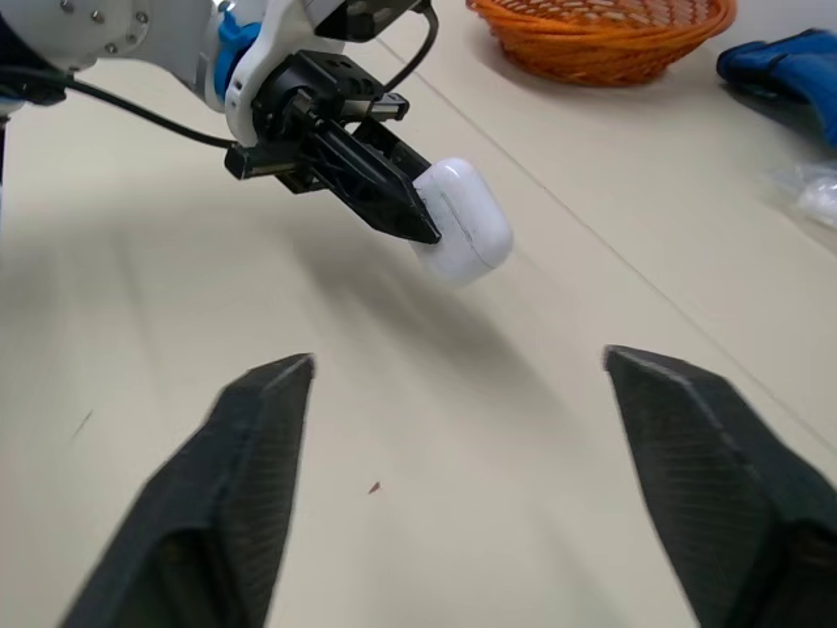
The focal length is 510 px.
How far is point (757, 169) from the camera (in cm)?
46.8
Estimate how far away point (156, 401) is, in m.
0.265
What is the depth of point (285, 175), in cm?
25.9
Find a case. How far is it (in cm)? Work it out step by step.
Location: (461, 223)
Edges: (425, 172), (483, 275)
Span in pixels = √((483 - 425)² + (275 - 172)²) = 118 px
True span ≈ 5.4 cm
Depth = focal length · true span / span in pixels = 510 · 5.4 / 118 = 23.3 cm
